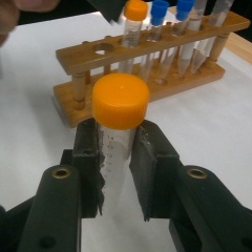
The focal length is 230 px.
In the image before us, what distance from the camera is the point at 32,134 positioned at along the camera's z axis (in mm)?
254

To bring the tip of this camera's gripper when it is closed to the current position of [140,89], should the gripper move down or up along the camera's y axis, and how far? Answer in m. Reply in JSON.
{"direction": "up", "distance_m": 0.017}

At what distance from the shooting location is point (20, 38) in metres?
0.392

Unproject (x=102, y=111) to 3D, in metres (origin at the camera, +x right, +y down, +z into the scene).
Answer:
(-0.007, -0.004, 0.067)

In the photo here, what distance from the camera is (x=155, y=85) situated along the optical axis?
314 mm

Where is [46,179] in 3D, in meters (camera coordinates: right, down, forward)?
(-0.023, 0.016, 0.065)

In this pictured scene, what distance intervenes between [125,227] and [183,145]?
0.115 m

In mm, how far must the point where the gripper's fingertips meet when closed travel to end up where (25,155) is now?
161

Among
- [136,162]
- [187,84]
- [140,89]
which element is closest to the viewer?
[140,89]

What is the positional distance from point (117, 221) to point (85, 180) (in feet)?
0.472

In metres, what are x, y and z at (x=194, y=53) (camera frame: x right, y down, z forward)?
(0.092, -0.098, 0.328)

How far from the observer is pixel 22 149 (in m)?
0.239

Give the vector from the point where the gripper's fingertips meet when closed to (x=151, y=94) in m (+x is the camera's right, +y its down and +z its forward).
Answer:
(0.040, -0.046, 0.191)

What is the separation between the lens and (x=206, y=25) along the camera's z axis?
28.5 centimetres

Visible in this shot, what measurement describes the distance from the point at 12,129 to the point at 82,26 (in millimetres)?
275

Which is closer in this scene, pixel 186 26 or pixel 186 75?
pixel 186 26

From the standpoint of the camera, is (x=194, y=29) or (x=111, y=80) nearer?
(x=111, y=80)

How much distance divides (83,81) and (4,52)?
0.211m

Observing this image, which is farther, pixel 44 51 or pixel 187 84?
pixel 44 51

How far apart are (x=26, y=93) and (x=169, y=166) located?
10.79 inches

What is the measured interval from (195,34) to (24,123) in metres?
0.224

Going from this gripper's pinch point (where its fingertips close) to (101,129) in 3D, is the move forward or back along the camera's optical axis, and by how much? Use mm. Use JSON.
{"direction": "back", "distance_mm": 36}

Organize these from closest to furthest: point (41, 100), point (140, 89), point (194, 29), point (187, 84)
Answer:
point (140, 89) < point (194, 29) < point (41, 100) < point (187, 84)

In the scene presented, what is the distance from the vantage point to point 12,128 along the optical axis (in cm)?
25.7

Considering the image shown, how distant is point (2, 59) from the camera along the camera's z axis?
347mm

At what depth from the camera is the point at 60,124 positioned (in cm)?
27.0

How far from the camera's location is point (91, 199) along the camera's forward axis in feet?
0.260
